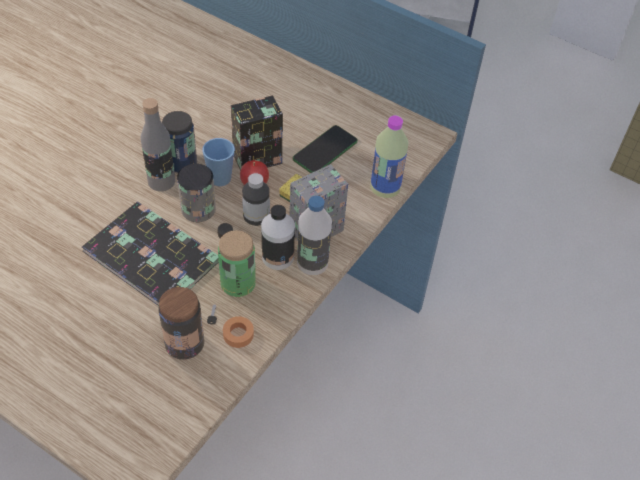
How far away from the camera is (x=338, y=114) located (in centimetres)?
205.9

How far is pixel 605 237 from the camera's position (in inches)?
112.15

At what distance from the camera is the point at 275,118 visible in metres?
1.832

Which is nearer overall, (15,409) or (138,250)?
(15,409)

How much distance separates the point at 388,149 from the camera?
1.790m

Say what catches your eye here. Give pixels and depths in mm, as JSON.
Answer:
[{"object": "jar", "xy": [181, 138], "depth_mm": 1831}]

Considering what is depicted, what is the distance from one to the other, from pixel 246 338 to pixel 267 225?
223mm

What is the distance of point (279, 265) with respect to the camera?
5.761ft

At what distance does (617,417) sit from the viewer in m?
2.441

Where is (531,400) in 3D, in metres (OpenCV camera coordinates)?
(0.601, 0.456, 2.462)

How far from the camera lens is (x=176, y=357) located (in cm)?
161.8

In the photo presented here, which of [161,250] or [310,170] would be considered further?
[310,170]

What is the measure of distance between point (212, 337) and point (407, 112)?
765 millimetres

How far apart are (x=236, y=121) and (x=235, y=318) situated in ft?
1.420

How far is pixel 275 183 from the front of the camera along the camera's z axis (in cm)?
191.4

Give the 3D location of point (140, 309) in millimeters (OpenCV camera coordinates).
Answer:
(-351, 136, 1693)

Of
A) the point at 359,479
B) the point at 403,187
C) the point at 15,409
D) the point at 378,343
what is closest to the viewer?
the point at 15,409

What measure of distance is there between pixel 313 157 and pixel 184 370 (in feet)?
1.964
